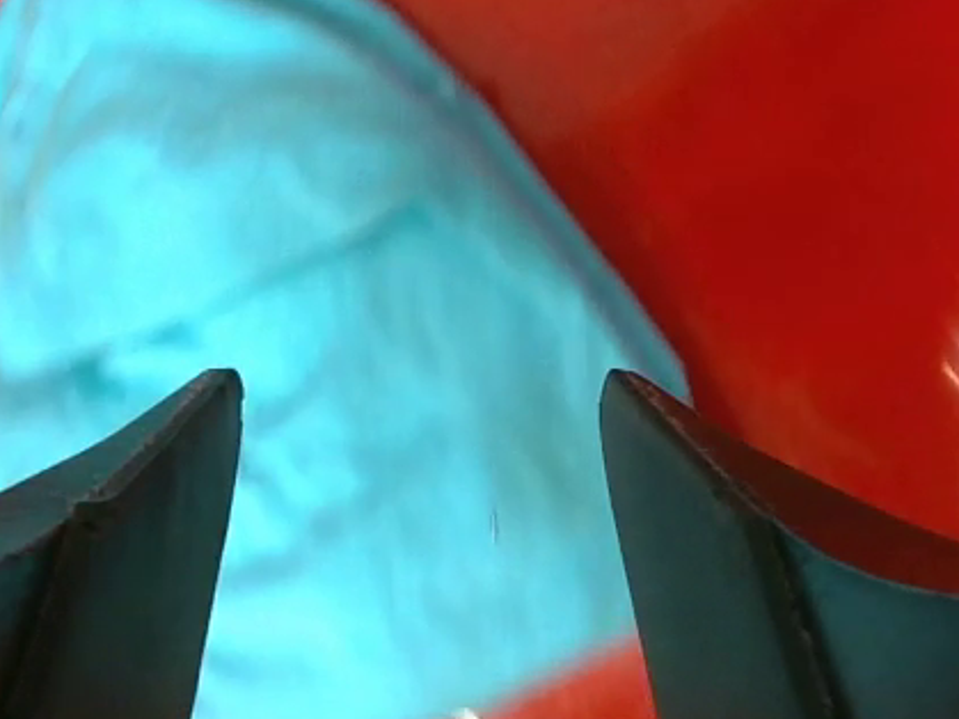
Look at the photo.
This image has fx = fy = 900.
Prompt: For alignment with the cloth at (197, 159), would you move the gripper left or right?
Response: left

